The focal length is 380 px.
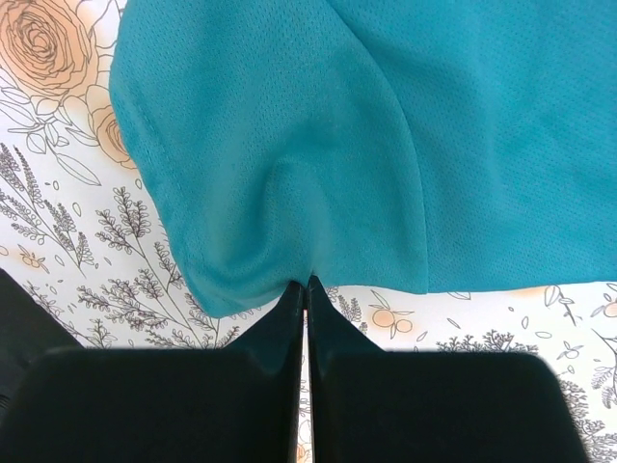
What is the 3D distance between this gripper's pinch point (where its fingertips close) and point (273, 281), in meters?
0.01

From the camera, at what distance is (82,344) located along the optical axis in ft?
0.74

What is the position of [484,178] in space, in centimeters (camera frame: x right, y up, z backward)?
(6.3, 2.0, -13.5)

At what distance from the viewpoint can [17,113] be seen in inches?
5.97

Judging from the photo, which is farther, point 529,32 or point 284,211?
point 284,211

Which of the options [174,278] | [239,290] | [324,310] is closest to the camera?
[324,310]

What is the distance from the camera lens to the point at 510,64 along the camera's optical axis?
0.12 m

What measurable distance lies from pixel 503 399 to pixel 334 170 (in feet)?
0.39

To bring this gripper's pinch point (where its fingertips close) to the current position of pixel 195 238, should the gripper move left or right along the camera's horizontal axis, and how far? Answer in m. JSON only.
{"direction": "left", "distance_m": 0.044}

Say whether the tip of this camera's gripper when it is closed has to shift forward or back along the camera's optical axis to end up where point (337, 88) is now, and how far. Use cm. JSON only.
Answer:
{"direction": "back", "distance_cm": 2.4}

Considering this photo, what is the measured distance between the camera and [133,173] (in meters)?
0.16

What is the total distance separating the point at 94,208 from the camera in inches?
6.76

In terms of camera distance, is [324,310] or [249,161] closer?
[324,310]

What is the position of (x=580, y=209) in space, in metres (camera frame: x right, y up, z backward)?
(0.103, 0.010, -0.142)

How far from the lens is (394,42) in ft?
0.38

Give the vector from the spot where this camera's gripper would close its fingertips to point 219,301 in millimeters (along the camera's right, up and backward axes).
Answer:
(-38, -9, -15)

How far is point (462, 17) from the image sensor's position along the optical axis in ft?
0.36

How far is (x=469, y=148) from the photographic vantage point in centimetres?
13.0

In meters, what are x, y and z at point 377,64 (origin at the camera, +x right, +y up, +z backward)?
(0.022, 0.055, -0.121)

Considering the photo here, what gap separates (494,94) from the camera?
0.399ft

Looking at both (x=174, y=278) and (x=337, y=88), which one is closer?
(x=337, y=88)

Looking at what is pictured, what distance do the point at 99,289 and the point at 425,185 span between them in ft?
0.56

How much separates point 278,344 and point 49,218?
6.08 inches

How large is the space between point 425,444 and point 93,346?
0.24m

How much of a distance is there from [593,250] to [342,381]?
0.16 m

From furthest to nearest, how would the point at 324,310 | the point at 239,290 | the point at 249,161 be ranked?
the point at 239,290
the point at 249,161
the point at 324,310

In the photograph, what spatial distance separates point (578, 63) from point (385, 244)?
0.09m
